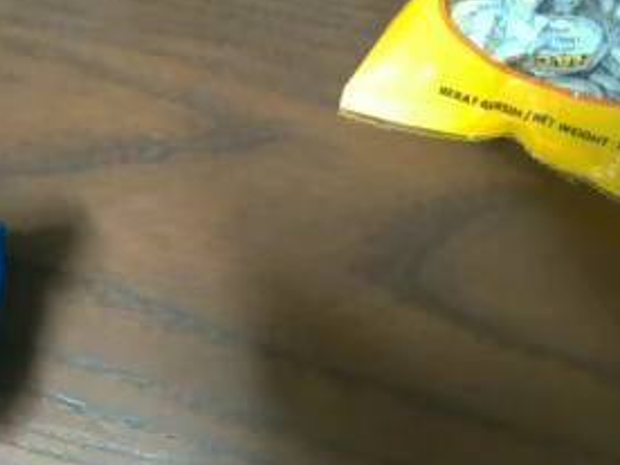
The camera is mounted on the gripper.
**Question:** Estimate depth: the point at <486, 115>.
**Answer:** About 201 millimetres from the camera.

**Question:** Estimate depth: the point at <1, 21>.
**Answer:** About 235 millimetres from the camera.

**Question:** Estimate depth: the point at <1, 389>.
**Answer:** About 200 millimetres from the camera.

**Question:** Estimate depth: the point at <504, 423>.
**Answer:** About 199 millimetres from the camera.

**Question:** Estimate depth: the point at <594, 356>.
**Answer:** About 205 millimetres from the camera.

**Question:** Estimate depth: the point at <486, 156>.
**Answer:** About 222 millimetres from the camera.

